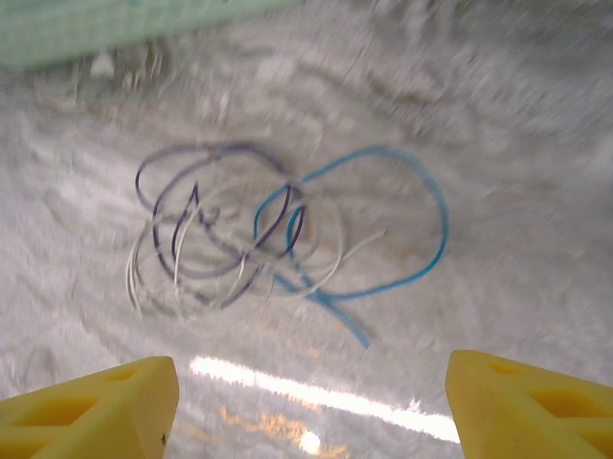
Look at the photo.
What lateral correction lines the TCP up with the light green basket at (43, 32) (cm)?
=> left: 16.1 centimetres
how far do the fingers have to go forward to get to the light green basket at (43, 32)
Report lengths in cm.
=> 18.6 centimetres
